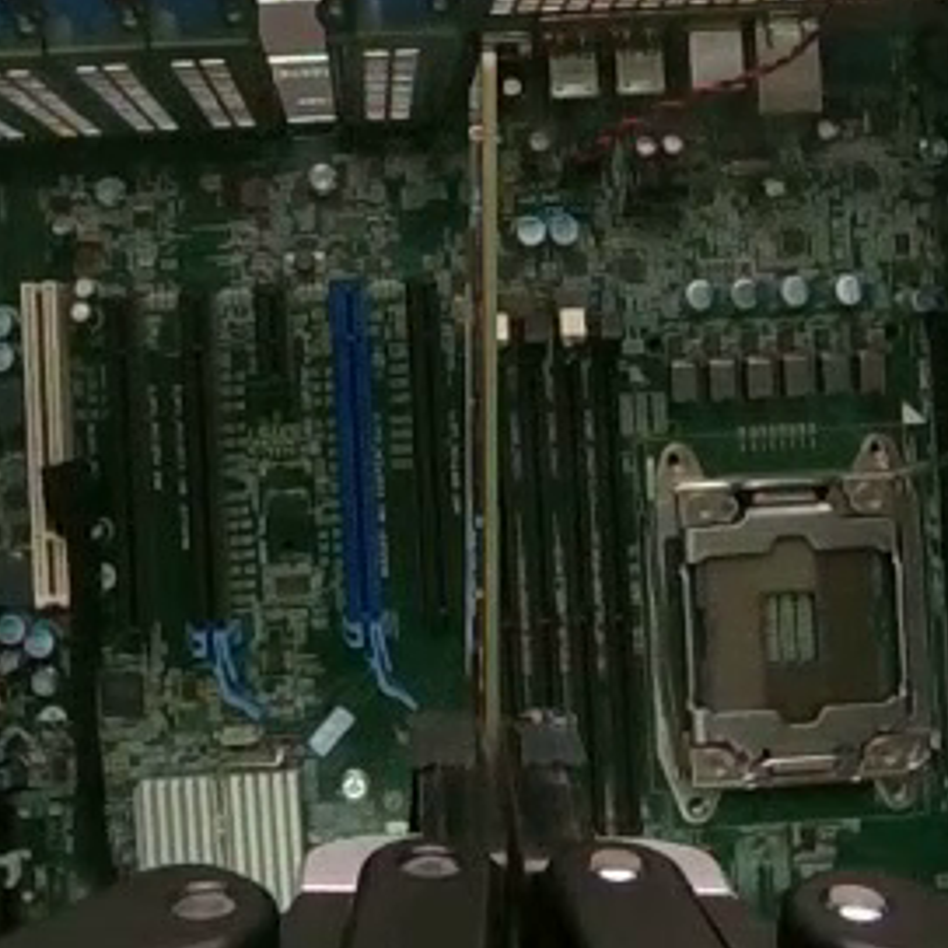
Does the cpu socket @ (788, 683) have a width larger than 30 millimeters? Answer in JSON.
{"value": true}

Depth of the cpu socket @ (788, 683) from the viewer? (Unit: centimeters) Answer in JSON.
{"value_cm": 37.5}

